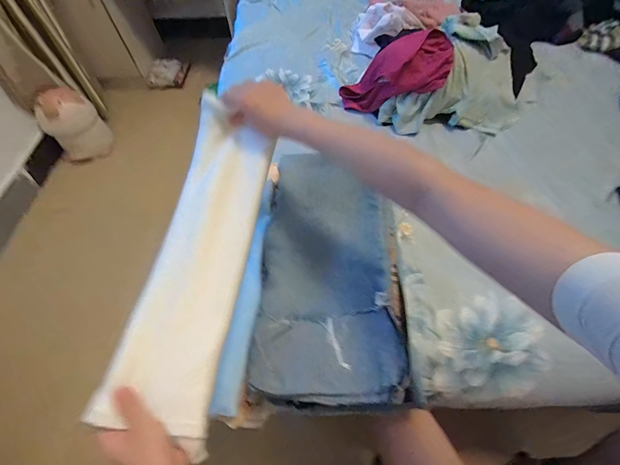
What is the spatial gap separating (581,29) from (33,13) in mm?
2029

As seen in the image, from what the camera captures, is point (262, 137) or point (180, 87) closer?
point (262, 137)

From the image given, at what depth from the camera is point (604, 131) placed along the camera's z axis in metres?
0.79

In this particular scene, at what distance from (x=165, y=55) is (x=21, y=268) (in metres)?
1.35

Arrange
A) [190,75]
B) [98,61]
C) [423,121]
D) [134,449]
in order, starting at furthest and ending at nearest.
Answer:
[190,75]
[98,61]
[423,121]
[134,449]

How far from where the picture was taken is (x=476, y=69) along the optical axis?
2.726 feet

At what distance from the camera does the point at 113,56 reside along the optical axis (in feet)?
5.25

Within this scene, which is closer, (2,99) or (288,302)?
(288,302)

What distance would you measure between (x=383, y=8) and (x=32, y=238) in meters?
1.39

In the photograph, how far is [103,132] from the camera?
58.93 inches

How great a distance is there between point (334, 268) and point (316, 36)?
1.01 metres

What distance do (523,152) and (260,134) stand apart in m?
0.73

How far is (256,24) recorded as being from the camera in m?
1.14

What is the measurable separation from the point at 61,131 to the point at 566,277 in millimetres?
1840

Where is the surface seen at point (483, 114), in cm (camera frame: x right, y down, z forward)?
(49.4, -33.4, 85.7)

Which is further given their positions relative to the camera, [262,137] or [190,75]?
[190,75]

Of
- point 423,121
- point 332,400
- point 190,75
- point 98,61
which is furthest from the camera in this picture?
point 190,75

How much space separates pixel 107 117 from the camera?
161.5cm

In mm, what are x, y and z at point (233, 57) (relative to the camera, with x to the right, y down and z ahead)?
(-272, -621, 1068)

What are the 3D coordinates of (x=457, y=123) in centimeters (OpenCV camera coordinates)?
(41.1, -30.2, 83.7)

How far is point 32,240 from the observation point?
0.99 m

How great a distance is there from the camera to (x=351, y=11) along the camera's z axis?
115.2 cm

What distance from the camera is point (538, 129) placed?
79.6 centimetres
